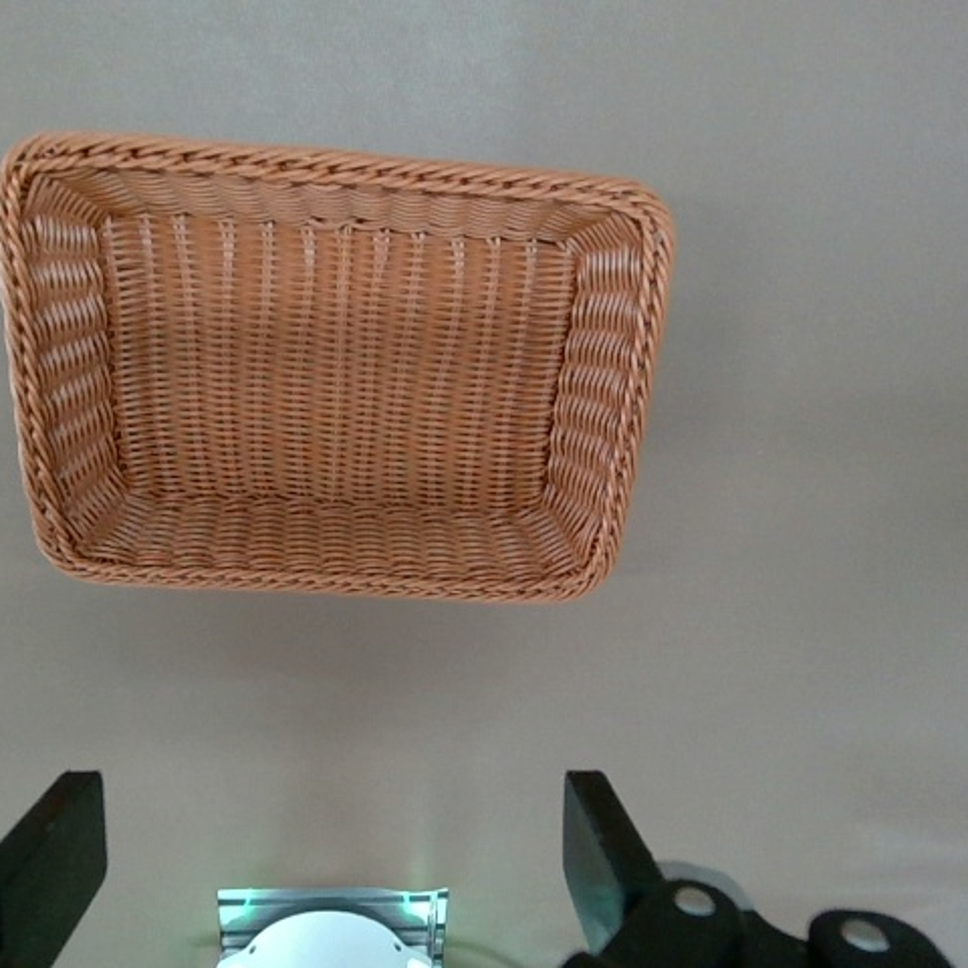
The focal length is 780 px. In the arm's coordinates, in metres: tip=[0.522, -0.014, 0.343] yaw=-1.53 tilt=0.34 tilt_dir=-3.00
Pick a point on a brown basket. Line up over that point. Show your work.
Brown basket: pixel (309, 372)
Going straight down, the gripper lands at: (346, 366)
Error right in the image ≈ -0.023 m
Error up in the image ≈ -0.003 m
Image right, in the arm's axes = (cos(yaw), sin(yaw)) = (cos(-1.53), sin(-1.53)) = (0.041, -0.999)
Image up, in the arm's axes = (-sin(yaw), cos(yaw)) = (0.999, 0.041)
Move = error right × image right + error up × image up = -0.023 × (0.041, -0.999) + (-0.003) × (0.999, 0.041) = (-0.004, 0.023) m
New position = tip + move = (0.522, -0.014) + (-0.004, 0.023) = (0.518, 0.009) m
Distance to move = √((-0.004)² + 0.023²) = 0.023 m
Lined up before moving (within 0.02 m)? 0.023 ≥ 0.02, so no
